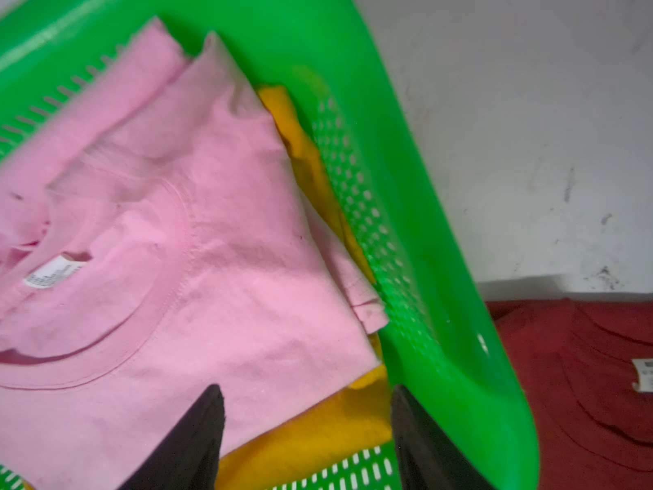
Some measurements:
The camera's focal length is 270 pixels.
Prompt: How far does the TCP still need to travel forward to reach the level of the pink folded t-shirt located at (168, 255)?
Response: approximately 74 millimeters

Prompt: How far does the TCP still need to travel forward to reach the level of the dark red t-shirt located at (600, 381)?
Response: approximately 67 millimeters

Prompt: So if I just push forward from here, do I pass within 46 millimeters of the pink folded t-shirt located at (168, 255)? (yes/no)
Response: no

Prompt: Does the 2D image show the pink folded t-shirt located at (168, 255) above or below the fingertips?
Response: above

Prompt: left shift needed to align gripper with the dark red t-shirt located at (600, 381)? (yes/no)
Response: no

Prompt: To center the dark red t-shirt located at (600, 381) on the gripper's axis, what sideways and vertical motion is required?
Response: right 202 millimeters; down 76 millimeters

